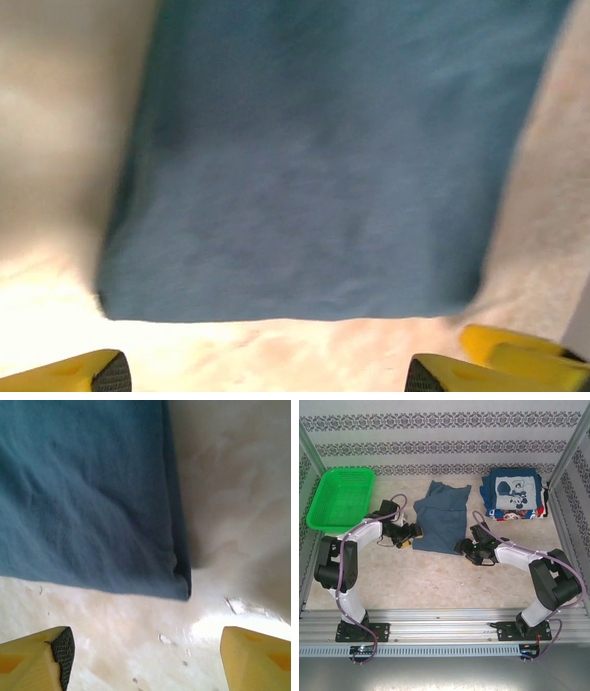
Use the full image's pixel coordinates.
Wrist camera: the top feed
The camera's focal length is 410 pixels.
Prompt: Compute the x-y correction (end-effector frame, no approach) needed to point the gripper at the slate-blue shirt at pixel (x=323, y=159).
Response: 21 millimeters to the right; 27 millimeters up

Prompt: Along the gripper's forward direction, how far do the fingertips have left to the slate-blue shirt at pixel (x=323, y=159)?
Response: 79 millimeters

